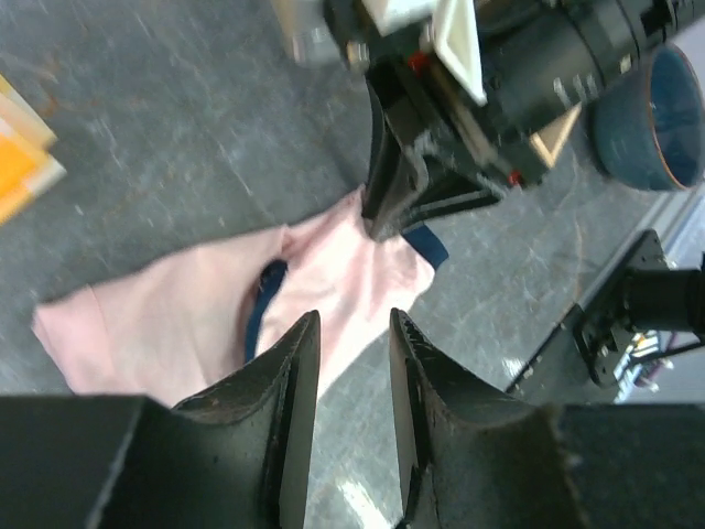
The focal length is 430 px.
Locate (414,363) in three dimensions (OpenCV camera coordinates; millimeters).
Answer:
(13, 22, 97)

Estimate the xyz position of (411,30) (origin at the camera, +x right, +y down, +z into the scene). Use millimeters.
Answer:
(15, -67, 122)

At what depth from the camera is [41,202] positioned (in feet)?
0.593

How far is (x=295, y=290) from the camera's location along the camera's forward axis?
229 mm

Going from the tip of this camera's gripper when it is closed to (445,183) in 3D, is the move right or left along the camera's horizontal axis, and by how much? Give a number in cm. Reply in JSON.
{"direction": "right", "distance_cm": 4.5}

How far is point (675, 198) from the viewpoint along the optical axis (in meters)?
0.555

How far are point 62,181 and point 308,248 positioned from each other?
0.383ft

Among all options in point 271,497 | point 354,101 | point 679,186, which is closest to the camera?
point 271,497

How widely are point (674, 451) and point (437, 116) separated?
0.131 metres

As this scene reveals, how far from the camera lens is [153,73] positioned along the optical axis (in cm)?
20.8

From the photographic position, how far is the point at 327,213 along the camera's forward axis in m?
0.254

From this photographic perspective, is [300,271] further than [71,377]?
Yes

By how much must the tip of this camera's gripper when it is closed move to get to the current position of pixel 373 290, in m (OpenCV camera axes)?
(0.011, -0.004, 0.107)

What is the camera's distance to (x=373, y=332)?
25.3 cm

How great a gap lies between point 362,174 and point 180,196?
0.113 meters

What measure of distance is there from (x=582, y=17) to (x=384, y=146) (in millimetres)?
93

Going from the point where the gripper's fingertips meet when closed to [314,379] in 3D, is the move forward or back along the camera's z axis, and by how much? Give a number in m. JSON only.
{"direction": "back", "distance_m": 0.022}

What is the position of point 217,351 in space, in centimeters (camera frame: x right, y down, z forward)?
(-7.0, 4.2, 21.3)

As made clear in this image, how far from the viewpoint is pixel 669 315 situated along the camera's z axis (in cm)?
39.6

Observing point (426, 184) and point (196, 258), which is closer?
point (426, 184)

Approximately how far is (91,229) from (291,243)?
0.095m

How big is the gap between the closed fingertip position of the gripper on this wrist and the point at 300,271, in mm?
88

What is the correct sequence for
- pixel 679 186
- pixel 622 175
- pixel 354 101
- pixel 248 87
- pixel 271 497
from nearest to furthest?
pixel 271 497 → pixel 248 87 → pixel 354 101 → pixel 679 186 → pixel 622 175

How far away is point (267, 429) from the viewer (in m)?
0.066

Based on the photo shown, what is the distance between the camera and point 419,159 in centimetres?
15.9

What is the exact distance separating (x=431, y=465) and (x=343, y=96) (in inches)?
9.73

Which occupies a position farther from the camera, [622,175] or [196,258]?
[622,175]
